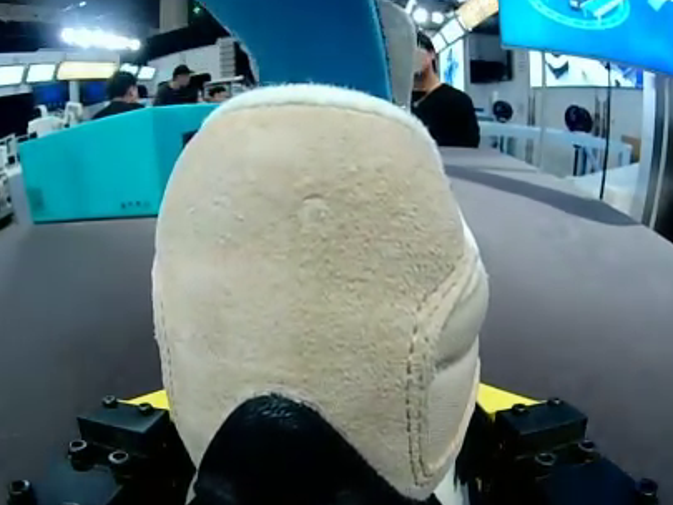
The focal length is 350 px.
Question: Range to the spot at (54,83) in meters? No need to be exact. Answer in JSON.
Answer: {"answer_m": 4.1}

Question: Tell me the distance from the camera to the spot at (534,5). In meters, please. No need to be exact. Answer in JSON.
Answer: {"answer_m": 1.1}

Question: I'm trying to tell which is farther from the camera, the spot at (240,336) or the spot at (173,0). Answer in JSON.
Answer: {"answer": "spot at (173,0)"}

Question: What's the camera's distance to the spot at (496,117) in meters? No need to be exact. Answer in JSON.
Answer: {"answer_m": 4.5}

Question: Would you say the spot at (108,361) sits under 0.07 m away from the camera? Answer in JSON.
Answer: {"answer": false}

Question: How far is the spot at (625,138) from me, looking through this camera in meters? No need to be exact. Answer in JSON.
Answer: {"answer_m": 2.2}

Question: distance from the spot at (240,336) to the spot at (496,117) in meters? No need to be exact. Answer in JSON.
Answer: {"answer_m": 5.4}

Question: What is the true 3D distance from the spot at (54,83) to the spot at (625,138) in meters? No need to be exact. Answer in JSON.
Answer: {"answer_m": 8.0}

